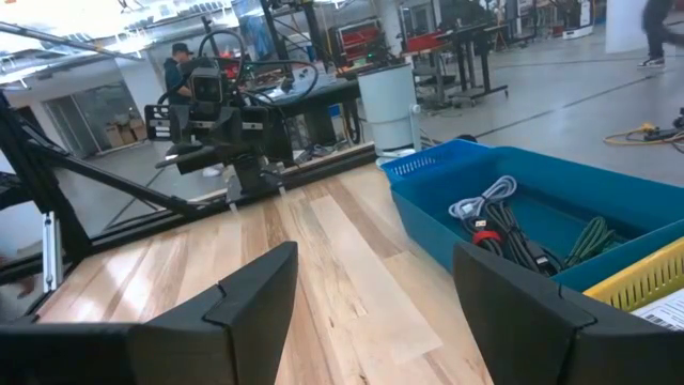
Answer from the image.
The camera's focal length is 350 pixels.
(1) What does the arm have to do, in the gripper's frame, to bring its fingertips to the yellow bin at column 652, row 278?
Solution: 21.0 centimetres to the right, 8.7 centimetres down and 11.3 centimetres forward, gripper frame.
